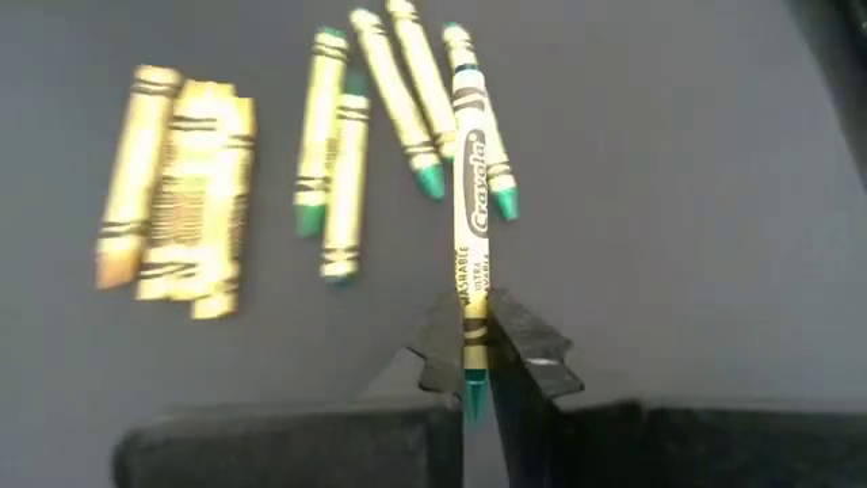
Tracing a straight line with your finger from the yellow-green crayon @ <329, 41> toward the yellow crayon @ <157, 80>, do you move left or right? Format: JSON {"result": "left"}
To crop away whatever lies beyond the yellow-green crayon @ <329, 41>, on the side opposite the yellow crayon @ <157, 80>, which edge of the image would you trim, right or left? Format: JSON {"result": "right"}
